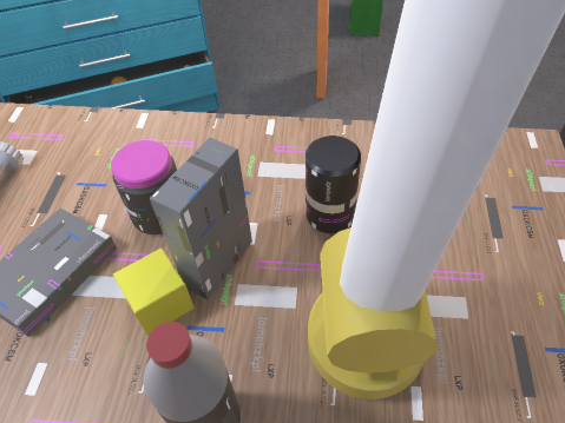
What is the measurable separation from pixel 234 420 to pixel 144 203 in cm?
27.2

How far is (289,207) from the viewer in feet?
2.309

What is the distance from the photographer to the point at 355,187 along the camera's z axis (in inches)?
24.35

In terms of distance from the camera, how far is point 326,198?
61.4 cm

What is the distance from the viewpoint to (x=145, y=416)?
0.548 metres

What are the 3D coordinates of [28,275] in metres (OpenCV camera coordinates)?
(-0.294, 0.073, 0.624)

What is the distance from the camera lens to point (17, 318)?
0.590 m

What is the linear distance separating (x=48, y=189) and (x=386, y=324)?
0.532 m

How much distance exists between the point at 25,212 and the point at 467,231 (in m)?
0.594

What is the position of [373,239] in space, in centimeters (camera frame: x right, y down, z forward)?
(6.8, 2.1, 37.8)

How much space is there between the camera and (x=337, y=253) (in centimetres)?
49.7

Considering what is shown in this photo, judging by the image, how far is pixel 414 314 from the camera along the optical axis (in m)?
0.447

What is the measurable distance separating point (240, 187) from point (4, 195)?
37.4 centimetres

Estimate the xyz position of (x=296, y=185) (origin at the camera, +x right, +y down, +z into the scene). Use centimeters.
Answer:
(2.1, -3.7, 72.7)

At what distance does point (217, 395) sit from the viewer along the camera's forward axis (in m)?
0.422

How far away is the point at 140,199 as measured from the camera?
2.039 feet
